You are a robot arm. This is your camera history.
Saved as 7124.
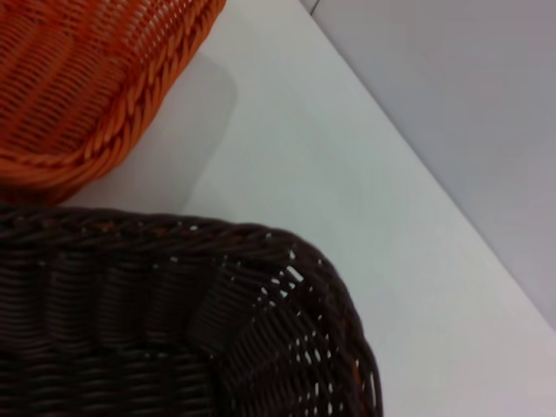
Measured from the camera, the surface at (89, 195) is 12.9 in away.
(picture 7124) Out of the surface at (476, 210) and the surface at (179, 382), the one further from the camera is the surface at (476, 210).
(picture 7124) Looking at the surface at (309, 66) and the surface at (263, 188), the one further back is the surface at (309, 66).
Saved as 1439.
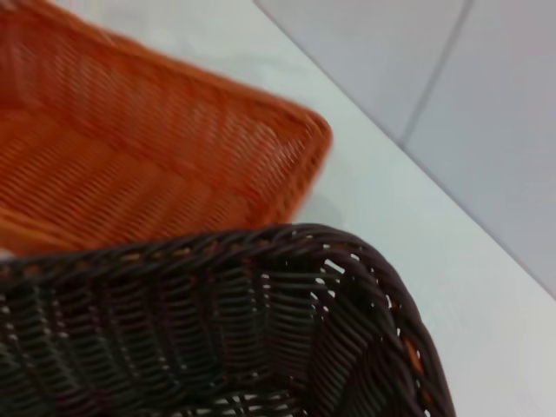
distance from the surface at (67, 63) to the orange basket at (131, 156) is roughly 3.6 in
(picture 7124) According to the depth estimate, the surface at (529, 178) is 16.4 in from the camera.
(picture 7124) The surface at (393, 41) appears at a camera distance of 17.9 in.
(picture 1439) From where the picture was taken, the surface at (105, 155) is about 18.1 in away.
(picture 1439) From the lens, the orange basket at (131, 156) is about 18.4 in away.
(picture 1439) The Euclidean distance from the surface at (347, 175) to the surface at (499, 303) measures 7.0 in.
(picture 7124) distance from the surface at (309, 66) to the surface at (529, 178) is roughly 8.1 in
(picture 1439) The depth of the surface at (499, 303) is 18.0 in.
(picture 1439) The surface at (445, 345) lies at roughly 16.2 in from the camera.
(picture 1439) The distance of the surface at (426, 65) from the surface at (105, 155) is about 12.4 in.
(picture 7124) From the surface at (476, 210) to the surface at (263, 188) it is 8.0 in.
